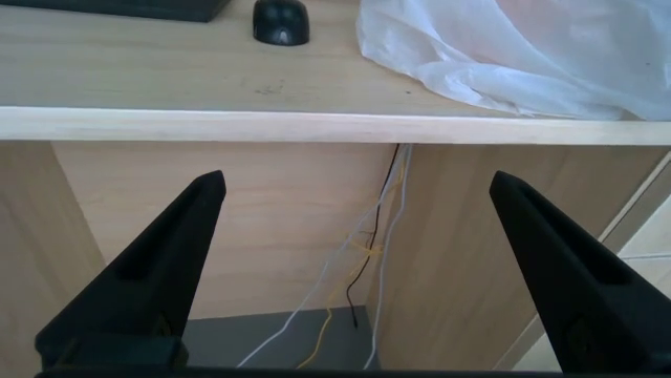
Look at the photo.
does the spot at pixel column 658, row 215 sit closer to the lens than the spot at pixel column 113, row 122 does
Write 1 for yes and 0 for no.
0

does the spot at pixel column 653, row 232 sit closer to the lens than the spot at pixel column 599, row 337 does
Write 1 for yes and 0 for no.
0

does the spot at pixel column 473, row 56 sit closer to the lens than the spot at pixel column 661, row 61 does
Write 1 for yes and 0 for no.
0

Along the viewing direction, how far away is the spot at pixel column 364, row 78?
25.2 cm

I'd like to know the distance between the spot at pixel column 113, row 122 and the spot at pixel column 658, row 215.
44.8 cm

